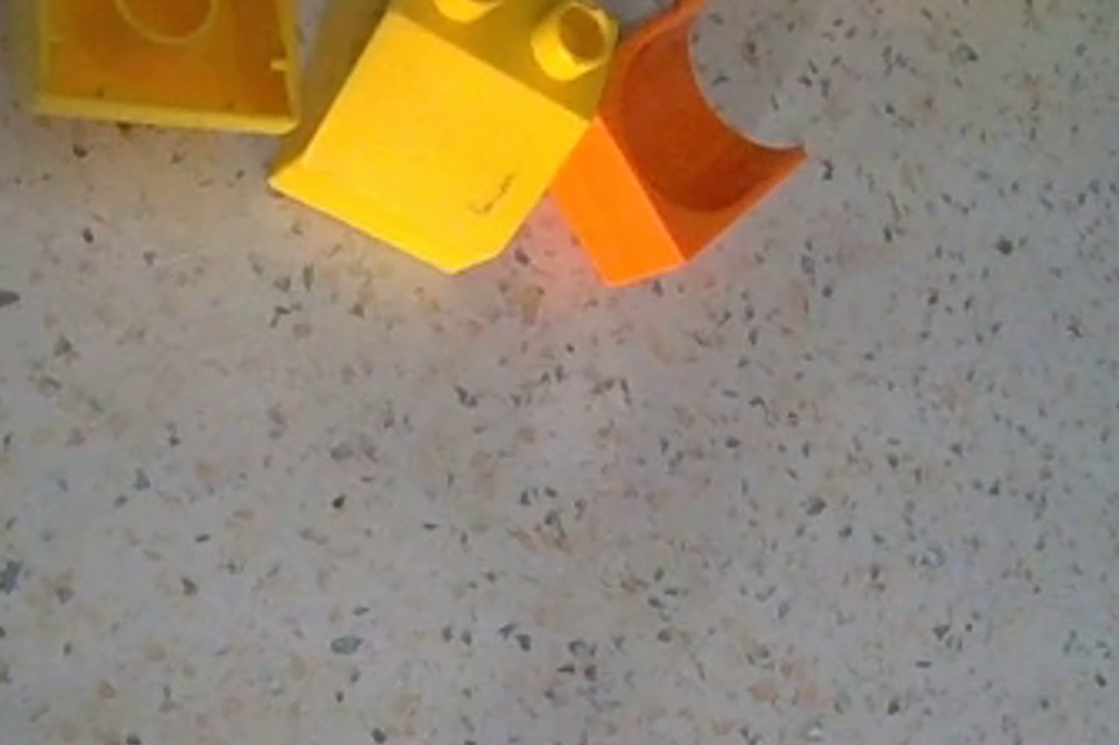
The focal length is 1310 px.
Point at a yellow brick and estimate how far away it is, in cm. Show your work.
Pixel: (455, 81)
Edge pixels: (322, 33), (567, 155)
Size in the image = √((567 - 322)² + (155 - 33)²) = 274 px
True size ≈ 3.6 cm
Distance = focal length · true size / size in the image = 1310 · 3.6 / 274 = 17.2 cm
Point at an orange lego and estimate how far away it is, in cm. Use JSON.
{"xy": [663, 175], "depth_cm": 19.1}
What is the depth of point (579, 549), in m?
0.201
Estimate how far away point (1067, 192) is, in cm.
25.5
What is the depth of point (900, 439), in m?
0.233
